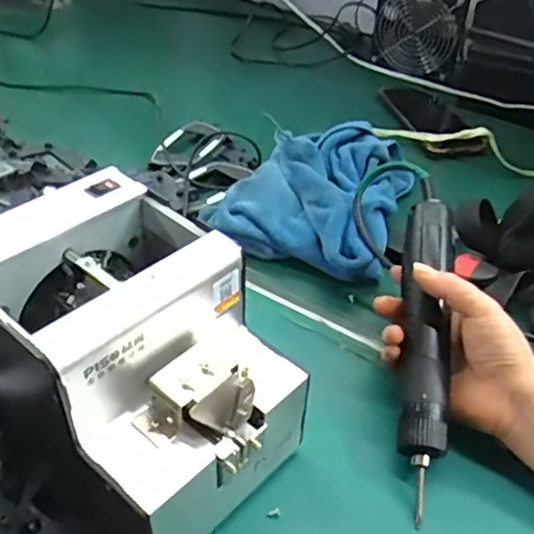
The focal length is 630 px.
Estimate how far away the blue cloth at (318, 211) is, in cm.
63.3
